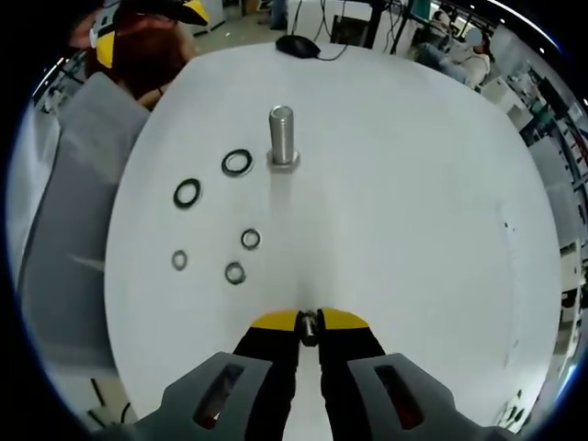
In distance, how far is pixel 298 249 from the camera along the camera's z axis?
16.5cm

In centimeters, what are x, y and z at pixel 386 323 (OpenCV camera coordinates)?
(7.6, 8.9, 14.6)

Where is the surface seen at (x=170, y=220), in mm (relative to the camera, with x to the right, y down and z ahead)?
(-135, -3, 169)

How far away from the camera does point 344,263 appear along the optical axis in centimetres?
16.3

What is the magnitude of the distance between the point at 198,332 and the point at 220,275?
60mm

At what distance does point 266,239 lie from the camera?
167 mm

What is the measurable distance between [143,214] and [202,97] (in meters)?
0.20

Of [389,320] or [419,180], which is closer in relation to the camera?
[389,320]

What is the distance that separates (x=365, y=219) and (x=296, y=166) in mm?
85

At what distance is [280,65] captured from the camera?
0.26 meters

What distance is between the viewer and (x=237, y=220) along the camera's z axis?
171 millimetres

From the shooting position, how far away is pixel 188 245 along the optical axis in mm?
162

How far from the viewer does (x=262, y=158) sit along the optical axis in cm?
19.3

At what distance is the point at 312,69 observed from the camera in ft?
0.86

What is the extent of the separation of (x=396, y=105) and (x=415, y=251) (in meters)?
0.23

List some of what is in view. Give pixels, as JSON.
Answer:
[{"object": "small bolt", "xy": [310, 327]}]

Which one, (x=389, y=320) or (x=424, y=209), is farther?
(x=424, y=209)

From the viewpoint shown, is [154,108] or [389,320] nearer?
[389,320]
